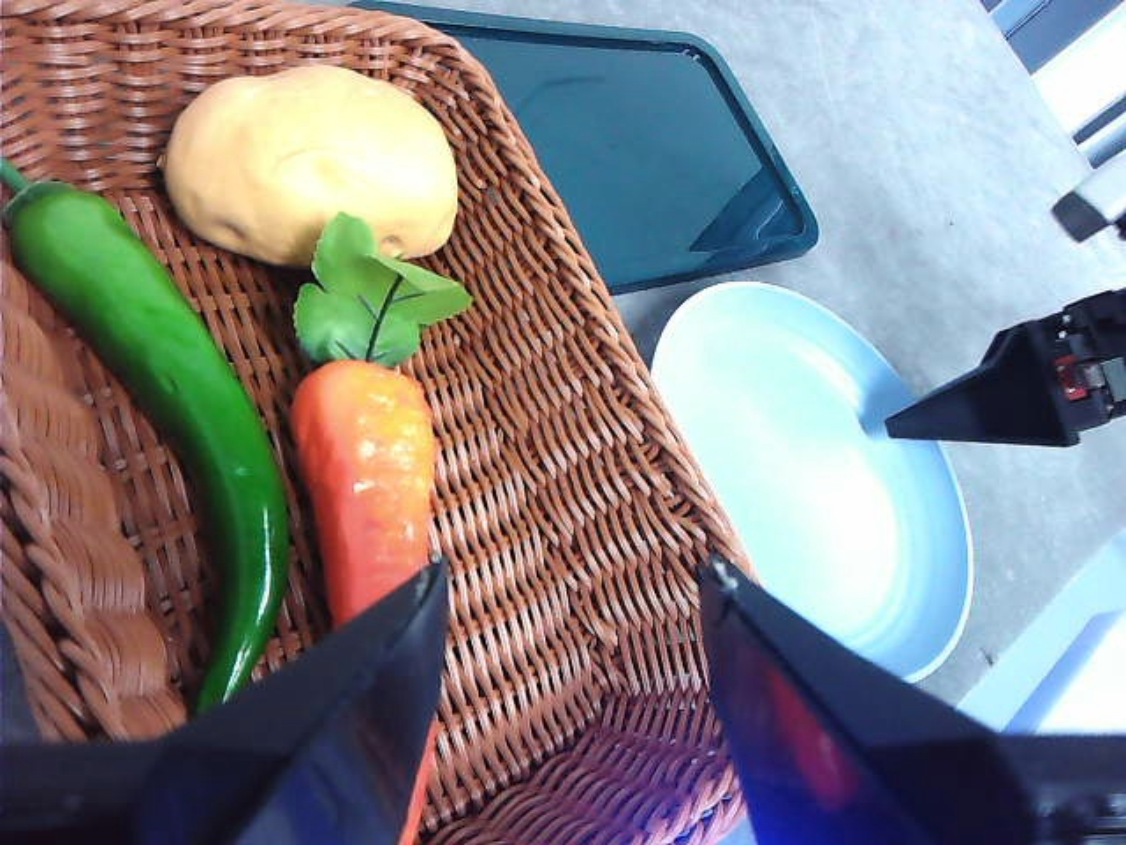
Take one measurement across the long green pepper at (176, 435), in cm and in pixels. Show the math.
True size ≈ 14.2 cm
Edges: (78, 189), (263, 651)
Size in the image = sqrt((263 - 78)^2 + (651 - 189)^2) = 498 px
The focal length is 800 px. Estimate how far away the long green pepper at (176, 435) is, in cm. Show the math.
Distance = focal length * true size / size in the image = 800 * 14.2 / 498 = 22.8 cm
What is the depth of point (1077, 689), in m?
0.452
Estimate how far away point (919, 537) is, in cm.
42.2
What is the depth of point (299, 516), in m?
0.250
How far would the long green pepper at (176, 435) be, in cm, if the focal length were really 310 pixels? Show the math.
Distance = focal length * true size / size in the image = 310 * 14.2 / 498 = 8.8 cm
